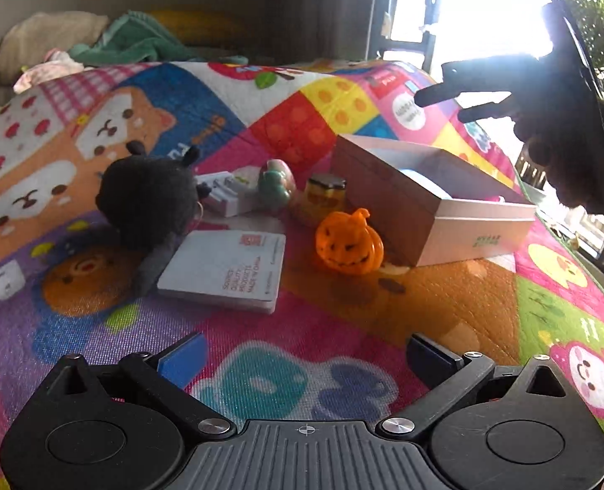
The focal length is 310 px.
**Question:** Length of the straight line joining the spot at pixel x=526, y=170 and the play mat near x=346, y=310? [metres]
**Answer:** Close to 1.870 meters.

